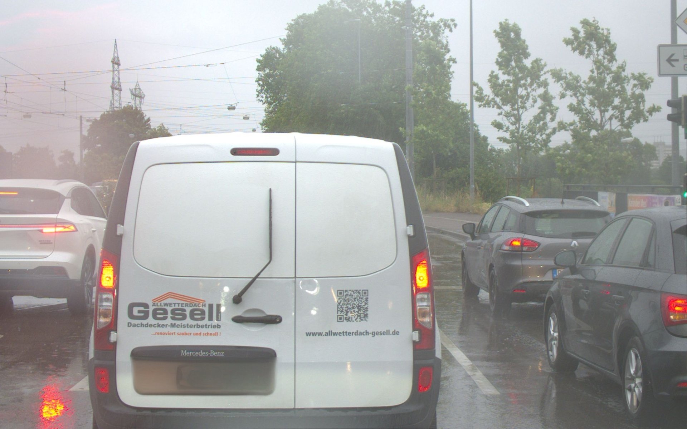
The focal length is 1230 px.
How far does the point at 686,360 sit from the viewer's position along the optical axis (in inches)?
285

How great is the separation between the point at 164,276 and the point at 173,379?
48 cm

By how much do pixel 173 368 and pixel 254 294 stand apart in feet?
1.68

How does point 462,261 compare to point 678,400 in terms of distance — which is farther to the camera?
point 678,400

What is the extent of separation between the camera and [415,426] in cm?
577

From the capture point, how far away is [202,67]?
5.76 m

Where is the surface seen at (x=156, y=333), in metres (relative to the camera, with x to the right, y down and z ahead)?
(-0.87, 0.58, 5.77)

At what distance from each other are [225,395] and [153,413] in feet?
1.12

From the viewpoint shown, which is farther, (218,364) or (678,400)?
(678,400)

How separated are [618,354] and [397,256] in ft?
7.74

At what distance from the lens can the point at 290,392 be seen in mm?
5732

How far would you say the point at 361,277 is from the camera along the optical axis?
227 inches

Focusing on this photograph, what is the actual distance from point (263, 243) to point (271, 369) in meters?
0.59

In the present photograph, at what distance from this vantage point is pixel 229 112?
5.82m

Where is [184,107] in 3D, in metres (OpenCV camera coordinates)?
(-0.73, -0.48, 5.72)

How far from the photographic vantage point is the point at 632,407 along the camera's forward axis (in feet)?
25.2

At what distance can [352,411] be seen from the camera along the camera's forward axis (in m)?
5.78

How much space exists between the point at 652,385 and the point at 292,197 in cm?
312

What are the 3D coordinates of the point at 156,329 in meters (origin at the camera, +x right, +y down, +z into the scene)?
(-0.87, 0.56, 5.78)

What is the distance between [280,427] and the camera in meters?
5.71
